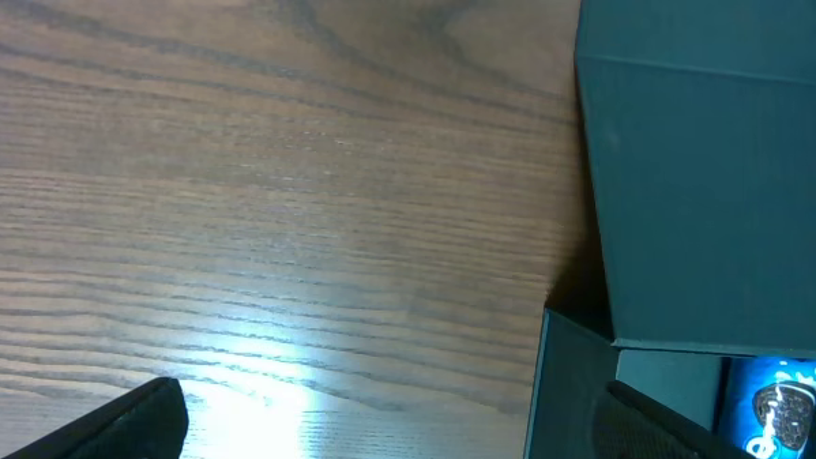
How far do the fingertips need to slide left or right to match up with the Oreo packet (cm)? Right by 24.7 cm
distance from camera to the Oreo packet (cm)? About 28.2 cm
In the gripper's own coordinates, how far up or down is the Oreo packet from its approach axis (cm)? Down by 15.1 cm
